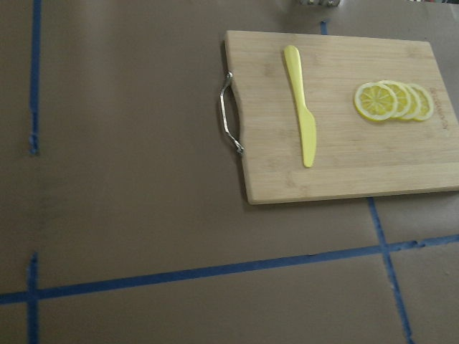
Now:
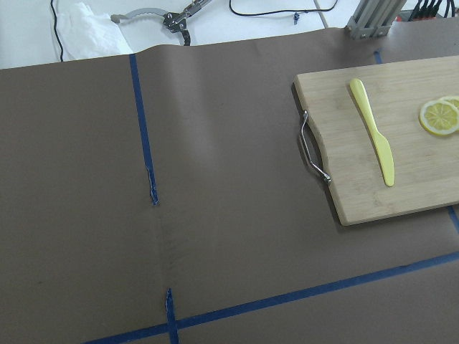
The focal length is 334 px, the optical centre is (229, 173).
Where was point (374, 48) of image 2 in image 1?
[321, 17]
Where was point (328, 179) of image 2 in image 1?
[241, 151]
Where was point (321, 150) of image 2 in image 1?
[241, 118]
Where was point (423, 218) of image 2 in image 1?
[338, 206]
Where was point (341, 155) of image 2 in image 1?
[261, 127]
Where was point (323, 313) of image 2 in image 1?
[210, 296]
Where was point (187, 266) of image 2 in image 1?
[60, 230]
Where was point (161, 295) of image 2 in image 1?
[22, 260]
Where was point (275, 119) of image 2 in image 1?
[196, 77]
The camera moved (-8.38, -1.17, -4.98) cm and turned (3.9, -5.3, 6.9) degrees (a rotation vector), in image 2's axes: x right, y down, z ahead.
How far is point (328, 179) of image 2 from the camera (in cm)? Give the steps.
Same point in image 1: (241, 151)
Lens distortion: small
With the camera's turn undone = (241, 151) rotated by (-3.9, 5.3, -6.9) degrees = (271, 170)
Disparity in x = 271 - 328 = -57 px
Pixels from centre = 271 - 229 = 42 px
Depth = (focal length * move right - pixels from centre * move ahead) / disparity = (334 * (-8.38) - 42 * (-4.98)) / (-57) = (-2798.92 - (-209.16)) / (-57) = -2589.76 / (-57) = 45.4 cm
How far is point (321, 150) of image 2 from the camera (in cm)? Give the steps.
Same point in image 1: (241, 118)
Lens distortion: small
With the camera's turn undone = (241, 118) rotated by (-3.9, 5.3, -6.9) degrees = (266, 138)
Disparity in x = 266 - 321 = -55 px
Pixels from centre = 266 - 229 = 37 px
Depth = (focal length * move right - pixels from centre * move ahead) / disparity = (334 * (-8.38) - 37 * (-4.98)) / (-55) = (-2798.92 - (-184.26)) / (-55) = -2614.66 / (-55) = 47.5 cm
